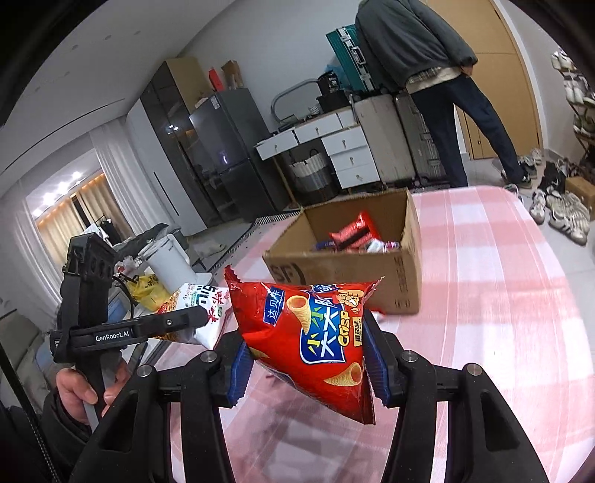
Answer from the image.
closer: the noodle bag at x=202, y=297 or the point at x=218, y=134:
noodle bag at x=202, y=297
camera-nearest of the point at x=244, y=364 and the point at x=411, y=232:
point at x=244, y=364
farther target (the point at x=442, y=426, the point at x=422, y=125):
point at x=422, y=125
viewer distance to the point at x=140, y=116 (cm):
216.4
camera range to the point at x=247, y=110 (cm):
208.6
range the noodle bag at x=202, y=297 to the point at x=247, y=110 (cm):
255.2
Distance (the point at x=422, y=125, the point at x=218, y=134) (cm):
193.9
